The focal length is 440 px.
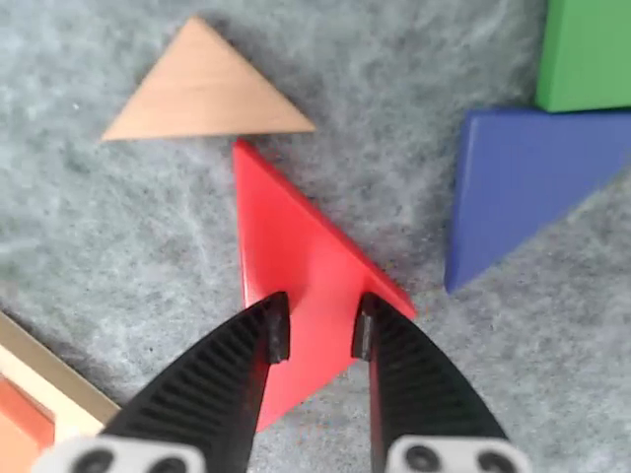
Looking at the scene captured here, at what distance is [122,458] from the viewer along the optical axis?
0.228ft

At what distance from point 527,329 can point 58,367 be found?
14.6 centimetres

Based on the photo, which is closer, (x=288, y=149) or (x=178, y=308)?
(x=288, y=149)

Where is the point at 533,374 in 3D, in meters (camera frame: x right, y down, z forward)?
(0.067, 0.044, 0.142)

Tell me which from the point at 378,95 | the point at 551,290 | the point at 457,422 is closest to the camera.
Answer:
the point at 457,422

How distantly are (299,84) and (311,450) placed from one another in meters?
0.126

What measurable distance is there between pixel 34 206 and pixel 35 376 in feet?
0.176

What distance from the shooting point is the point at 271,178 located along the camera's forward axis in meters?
0.108

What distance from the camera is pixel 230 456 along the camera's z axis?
79mm

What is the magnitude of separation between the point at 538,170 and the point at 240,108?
0.070 m

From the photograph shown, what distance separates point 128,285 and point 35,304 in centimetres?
3.1

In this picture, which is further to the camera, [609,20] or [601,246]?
[601,246]

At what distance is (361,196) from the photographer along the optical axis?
0.383 ft

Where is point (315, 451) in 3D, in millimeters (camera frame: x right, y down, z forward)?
(-3, 77, 161)

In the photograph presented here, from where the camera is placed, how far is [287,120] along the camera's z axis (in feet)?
0.332

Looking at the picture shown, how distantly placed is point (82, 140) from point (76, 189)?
1.4 cm

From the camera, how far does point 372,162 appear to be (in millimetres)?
112

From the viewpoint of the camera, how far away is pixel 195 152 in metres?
0.113

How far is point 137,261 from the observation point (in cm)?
12.8

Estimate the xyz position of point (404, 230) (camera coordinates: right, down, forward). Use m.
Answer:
(0.022, -0.002, 0.121)

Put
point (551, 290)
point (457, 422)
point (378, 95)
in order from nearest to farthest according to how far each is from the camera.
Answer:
point (457, 422) → point (378, 95) → point (551, 290)

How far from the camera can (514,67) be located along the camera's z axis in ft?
0.332
